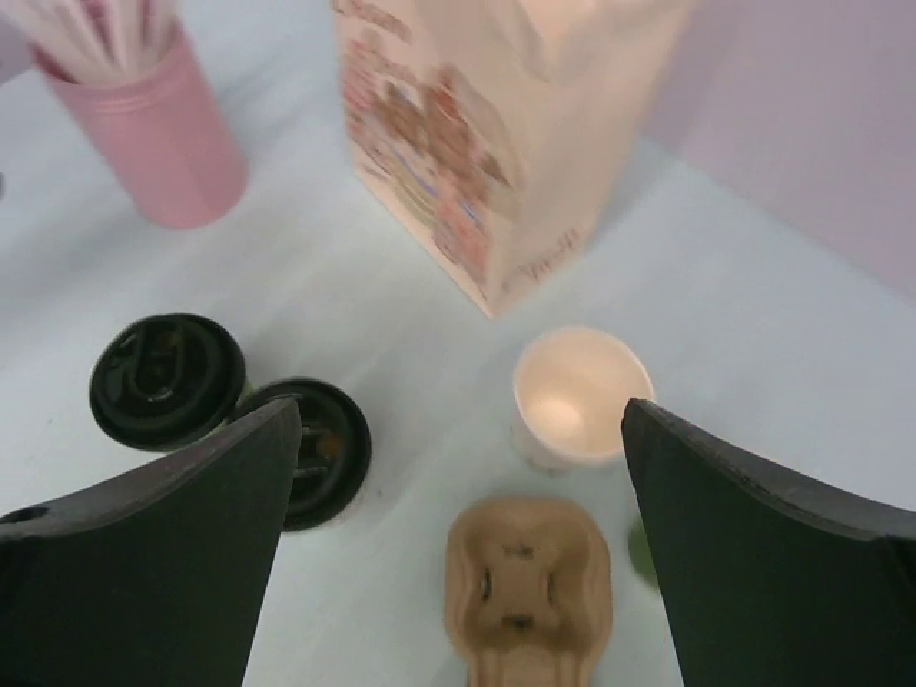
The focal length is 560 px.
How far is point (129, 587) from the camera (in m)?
0.07
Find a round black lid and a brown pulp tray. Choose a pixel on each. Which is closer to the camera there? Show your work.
Round black lid: at (166, 382), depth ≈ 32.8 cm
Brown pulp tray: at (530, 614), depth ≈ 37.3 cm
Compare the depths: 32.8 < 37.3
Closer: round black lid
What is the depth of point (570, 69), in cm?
27.6
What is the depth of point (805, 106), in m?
0.46
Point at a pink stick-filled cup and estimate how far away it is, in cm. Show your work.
Pixel: (158, 128)
Opposite edges: (97, 149), (212, 91)
Size in pixels = √((212 - 97)² + (149 - 91)²) = 129 px
Actual size ≈ 9.7 cm
Distance = focal length × actual size / size in pixels = 560 × 9.7 / 129 = 42.1 cm
